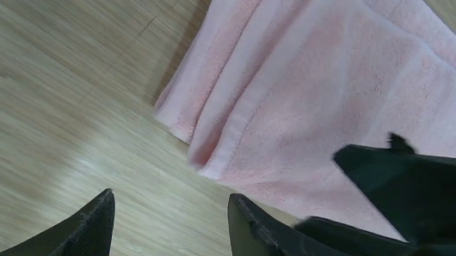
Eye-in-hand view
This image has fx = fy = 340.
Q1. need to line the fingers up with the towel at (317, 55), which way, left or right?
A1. Right

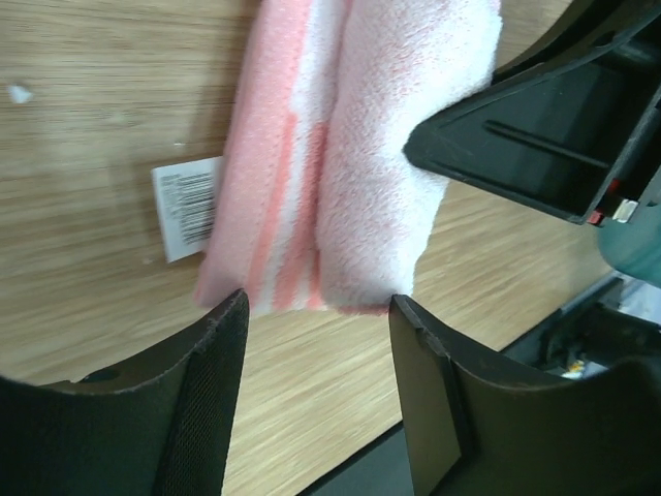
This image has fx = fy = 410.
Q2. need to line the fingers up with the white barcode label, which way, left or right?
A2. Left

